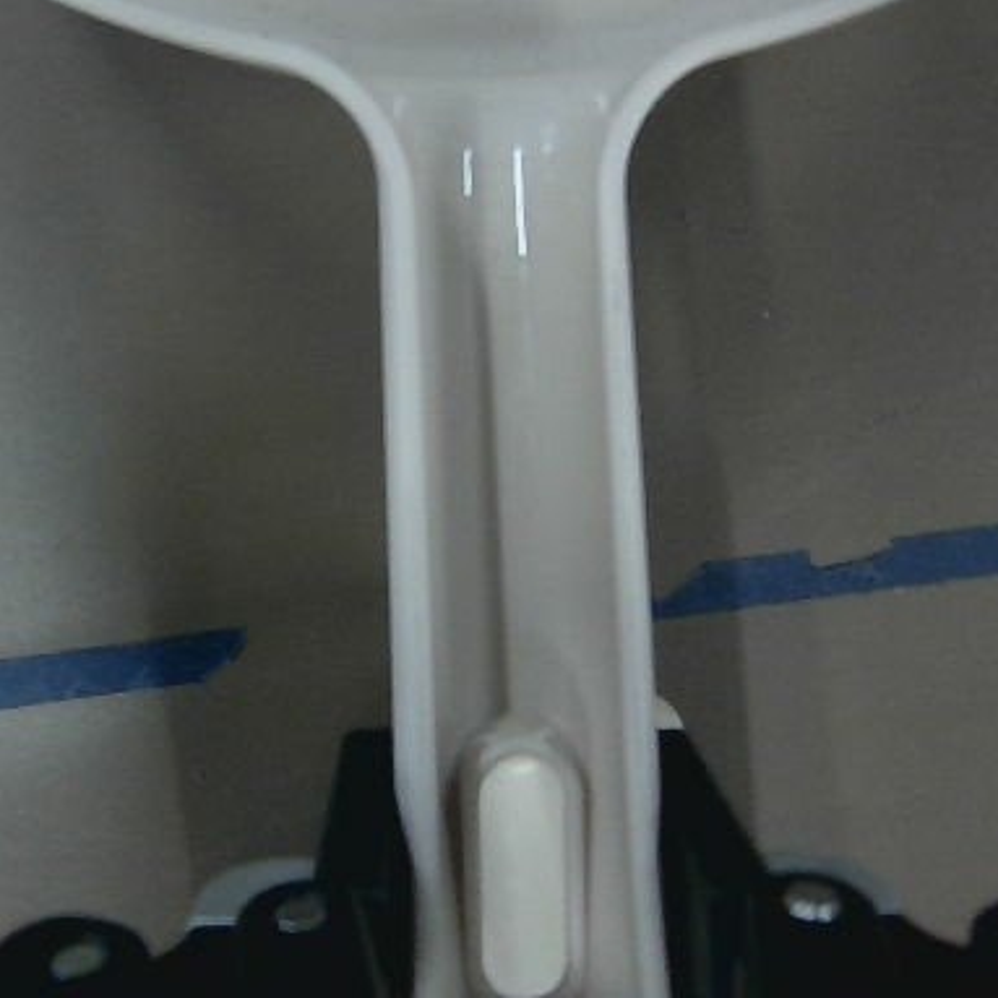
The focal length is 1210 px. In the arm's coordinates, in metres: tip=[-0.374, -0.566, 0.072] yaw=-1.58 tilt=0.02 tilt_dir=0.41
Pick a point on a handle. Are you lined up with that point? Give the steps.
Handle: pixel (522, 595)
Where the gripper would land: (491, 633)
Error right in the picture ≈ 0.002 m
Error up in the picture ≈ 0.028 m
Picture right, in the arm's axes = (cos(yaw), sin(yaw)) = (cos(-1.58), sin(-1.58)) = (-0.009, -1.000)
Picture up, in the arm's axes = (-sin(yaw), cos(yaw)) = (1.000, -0.009)
Move = error right * picture right + error up * picture up = 0.002 * (-0.009, -1.000) + 0.028 * (1.000, -0.009) = (0.028, -0.002) m
Target = tip + move = (-0.374, -0.566) + (0.028, -0.002) = (-0.346, -0.568) m
Length of the move = sqrt(0.028^2 + (-0.002)^2) = 0.028 m
Lined up (within 0.02 m)? 0.028 >= 0.02, so no
